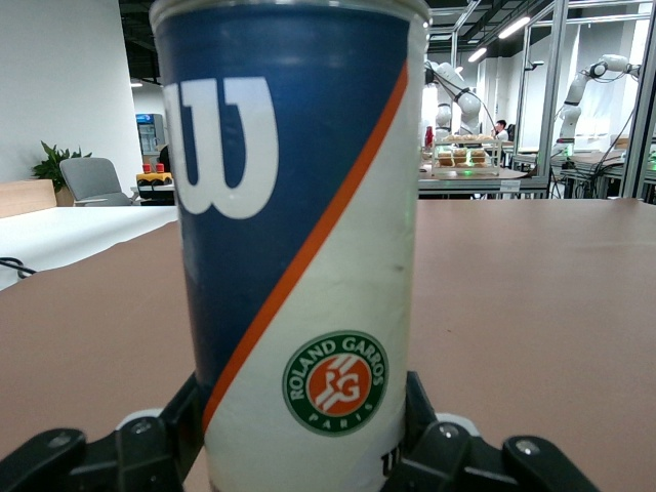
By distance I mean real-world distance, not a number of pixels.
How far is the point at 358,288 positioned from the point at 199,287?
0.04 metres

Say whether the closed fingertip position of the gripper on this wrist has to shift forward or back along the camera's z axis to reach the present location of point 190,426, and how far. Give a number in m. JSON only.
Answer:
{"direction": "back", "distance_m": 0.040}

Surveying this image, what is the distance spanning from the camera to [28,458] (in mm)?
96

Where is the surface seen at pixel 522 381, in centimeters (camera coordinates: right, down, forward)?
(14.1, 9.7, 29.1)

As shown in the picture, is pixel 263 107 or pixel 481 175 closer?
pixel 263 107

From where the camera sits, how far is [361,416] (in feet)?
0.36

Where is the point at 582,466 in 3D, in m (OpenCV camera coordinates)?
(0.138, 0.118, 0.216)

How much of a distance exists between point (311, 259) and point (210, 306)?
0.03 metres

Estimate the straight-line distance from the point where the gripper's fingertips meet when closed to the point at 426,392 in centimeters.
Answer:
14.8

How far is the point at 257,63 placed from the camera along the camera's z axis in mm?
82

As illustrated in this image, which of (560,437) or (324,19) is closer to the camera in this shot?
(324,19)

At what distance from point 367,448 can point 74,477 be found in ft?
0.25

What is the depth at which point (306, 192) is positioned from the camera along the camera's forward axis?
0.09 meters

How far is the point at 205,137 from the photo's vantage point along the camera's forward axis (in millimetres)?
90

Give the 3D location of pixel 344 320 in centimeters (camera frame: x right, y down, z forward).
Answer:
(0.3, 1.7, 9.9)

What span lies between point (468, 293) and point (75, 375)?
0.39 meters

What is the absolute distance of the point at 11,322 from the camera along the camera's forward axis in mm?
419

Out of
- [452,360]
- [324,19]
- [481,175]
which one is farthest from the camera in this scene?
[481,175]

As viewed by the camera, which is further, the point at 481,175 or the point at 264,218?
the point at 481,175

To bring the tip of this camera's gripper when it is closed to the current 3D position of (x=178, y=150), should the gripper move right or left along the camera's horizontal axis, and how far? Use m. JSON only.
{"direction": "left", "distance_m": 0.027}

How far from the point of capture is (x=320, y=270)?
0.10m

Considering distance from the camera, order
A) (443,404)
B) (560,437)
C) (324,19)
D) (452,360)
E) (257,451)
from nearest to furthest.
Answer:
(324,19)
(257,451)
(560,437)
(443,404)
(452,360)

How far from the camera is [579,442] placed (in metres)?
0.23

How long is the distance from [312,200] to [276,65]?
29 millimetres

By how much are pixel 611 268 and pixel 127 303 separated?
2.025 ft

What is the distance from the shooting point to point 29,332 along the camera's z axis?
39.3 centimetres

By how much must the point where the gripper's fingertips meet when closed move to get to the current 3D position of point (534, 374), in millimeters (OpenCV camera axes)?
(164, 32, 135)
